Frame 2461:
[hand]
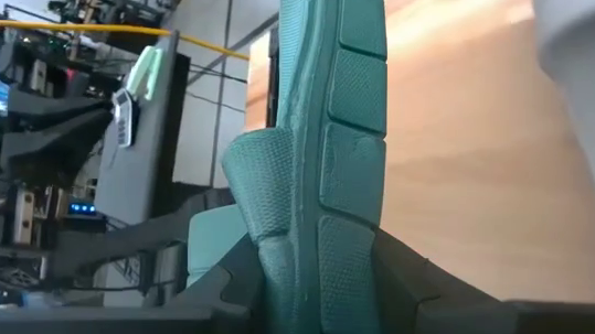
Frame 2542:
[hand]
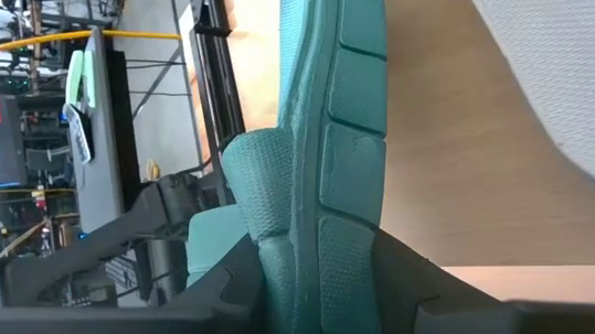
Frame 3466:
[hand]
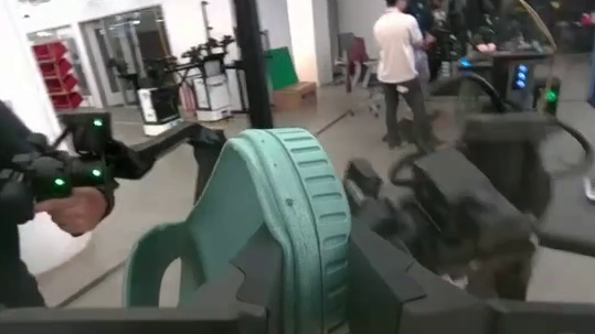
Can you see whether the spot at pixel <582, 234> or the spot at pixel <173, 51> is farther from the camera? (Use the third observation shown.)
The spot at pixel <173, 51>.
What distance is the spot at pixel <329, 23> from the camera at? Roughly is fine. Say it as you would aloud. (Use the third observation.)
Six hundred seventeen centimetres.
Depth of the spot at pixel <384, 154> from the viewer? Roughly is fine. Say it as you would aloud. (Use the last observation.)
Three hundred ninety-seven centimetres.
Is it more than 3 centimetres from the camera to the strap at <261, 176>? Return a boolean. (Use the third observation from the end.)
True
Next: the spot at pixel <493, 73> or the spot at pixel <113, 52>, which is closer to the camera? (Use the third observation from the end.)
The spot at pixel <493, 73>.
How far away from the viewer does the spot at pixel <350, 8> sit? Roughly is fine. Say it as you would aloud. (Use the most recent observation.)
Five hundred ninety-six centimetres.
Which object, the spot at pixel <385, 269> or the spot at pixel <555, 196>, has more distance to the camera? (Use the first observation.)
The spot at pixel <555, 196>.
